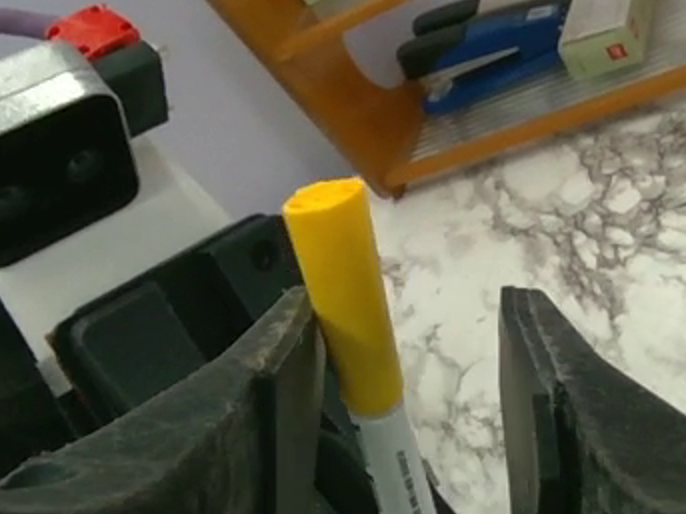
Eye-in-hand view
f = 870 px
Query: Check whether the distance from the camera to the blue stapler seen at x=493, y=43 is below 0.95 metres.
Result: Yep
Query: What's the z-distance of the yellow cap seen at x=343, y=283 from the camera? [m]
Result: 0.13 metres
Query: Distance of the wooden rack seen at x=265, y=13 relative to the spot at x=171, y=485? [m]
Result: 0.59 metres
Query: Depth of the wooden rack seen at x=265, y=13 from the viewer? [m]
Result: 0.63 metres
Query: Say the depth of the spot at x=1, y=373. [m]
Result: 0.27 metres
Query: Please report the distance between the lens and the spot at x=543, y=121. [m]
Result: 0.61 metres
Query: Is the separation between the spot at x=137, y=19 and the camera under 1.5 metres?
Result: Yep
